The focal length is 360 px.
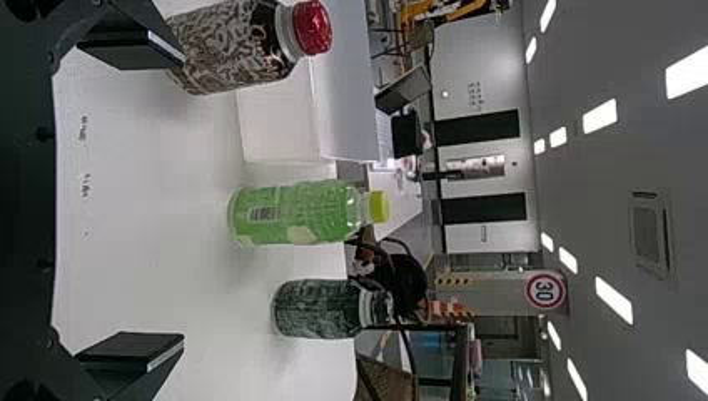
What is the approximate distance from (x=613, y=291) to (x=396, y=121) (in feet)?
15.273

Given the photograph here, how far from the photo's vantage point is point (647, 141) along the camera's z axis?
3.593 meters

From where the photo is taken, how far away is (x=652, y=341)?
3.779 meters

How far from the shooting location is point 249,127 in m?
0.376

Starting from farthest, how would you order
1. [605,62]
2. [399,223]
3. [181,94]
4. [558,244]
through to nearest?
[558,244], [605,62], [399,223], [181,94]

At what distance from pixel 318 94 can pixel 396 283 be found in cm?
137.0

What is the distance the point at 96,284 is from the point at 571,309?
7.803 metres

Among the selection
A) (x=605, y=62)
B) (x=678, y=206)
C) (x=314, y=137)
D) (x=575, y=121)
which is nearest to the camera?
(x=314, y=137)

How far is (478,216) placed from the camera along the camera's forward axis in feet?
30.143

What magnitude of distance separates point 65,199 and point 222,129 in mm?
162

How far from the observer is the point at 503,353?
9.423m

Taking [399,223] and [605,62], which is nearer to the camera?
[399,223]

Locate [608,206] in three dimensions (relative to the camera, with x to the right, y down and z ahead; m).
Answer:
(3.216, 0.097, 4.647)

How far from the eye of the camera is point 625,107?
4.005 m

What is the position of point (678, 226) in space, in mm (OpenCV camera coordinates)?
(2812, 243, 3168)

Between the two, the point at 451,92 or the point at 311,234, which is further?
the point at 451,92

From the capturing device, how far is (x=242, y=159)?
0.380m

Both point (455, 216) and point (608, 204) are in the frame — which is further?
point (455, 216)

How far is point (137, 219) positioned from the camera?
0.254 meters

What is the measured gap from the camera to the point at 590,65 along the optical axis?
4954mm

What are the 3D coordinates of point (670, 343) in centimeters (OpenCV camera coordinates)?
(297.0, 138.3, 344.2)

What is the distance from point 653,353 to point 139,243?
4998 millimetres

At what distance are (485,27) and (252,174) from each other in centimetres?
954.6
